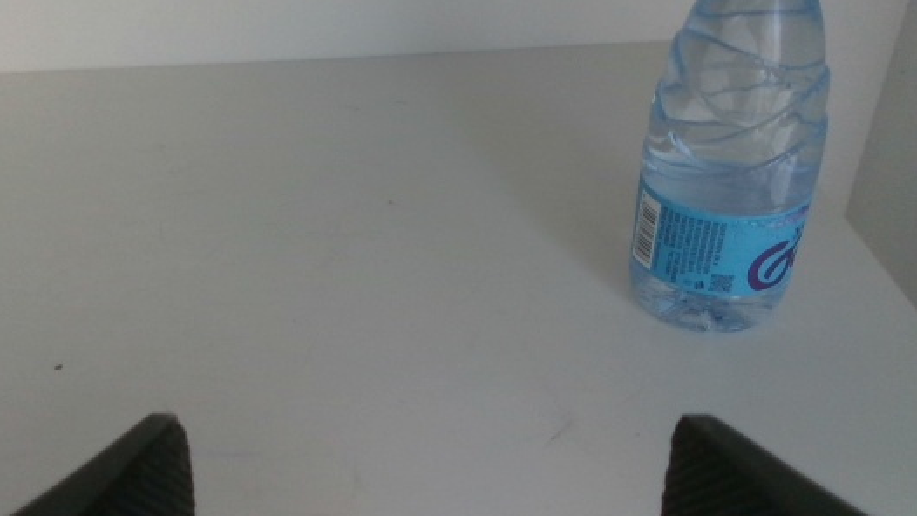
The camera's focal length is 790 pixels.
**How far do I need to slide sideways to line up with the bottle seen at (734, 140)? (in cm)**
11.7 centimetres to the right

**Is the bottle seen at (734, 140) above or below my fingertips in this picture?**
above

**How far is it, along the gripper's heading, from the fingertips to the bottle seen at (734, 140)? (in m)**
0.182 metres

